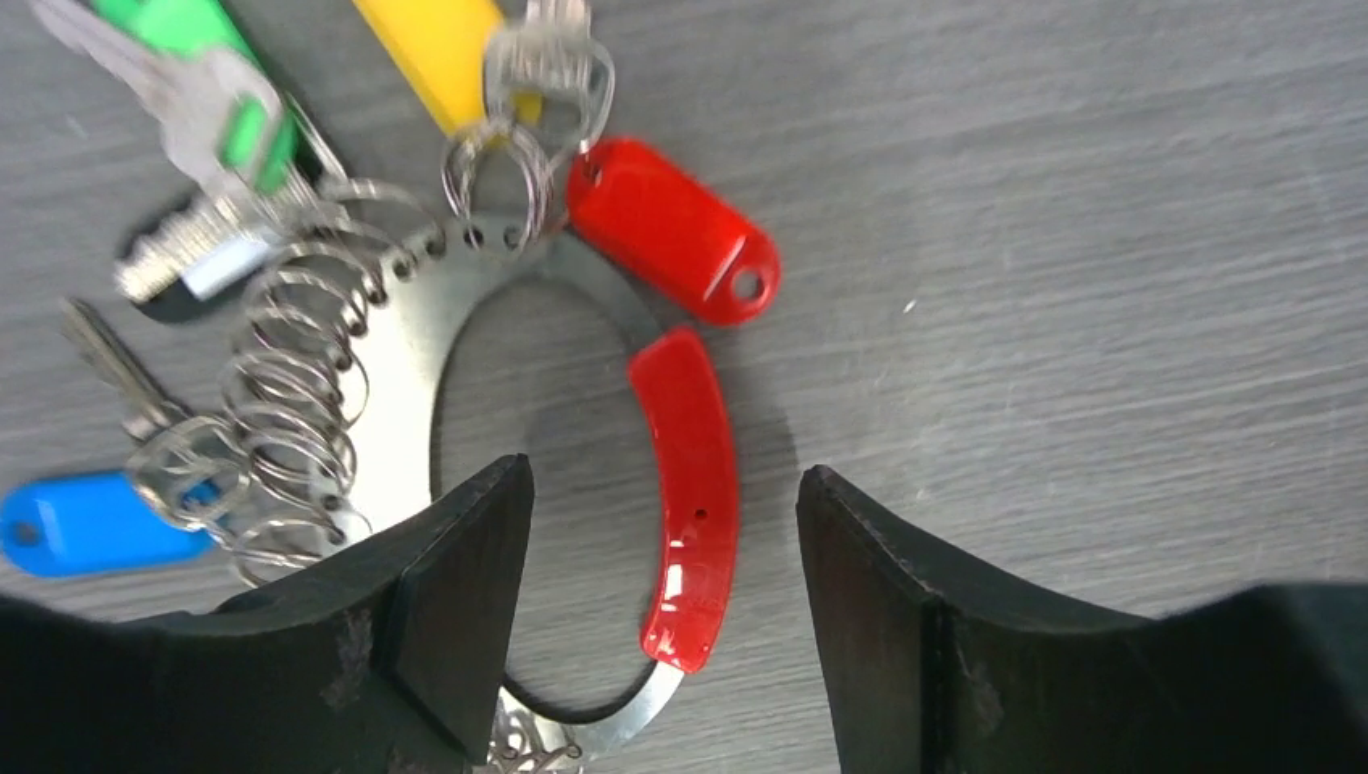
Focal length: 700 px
Q1. For a vector drawn from the red tag at 647,216 to the yellow key at 434,33 in image coordinates, does its horizontal component point left or right?
(A) left (B) right
A1. (A) left

Q2. With sorted(objs, key=lambda o: -o.x), would the yellow key at 434,33 appear before or after a detection at the image's centre column?
(A) before (B) after
A2. (B) after

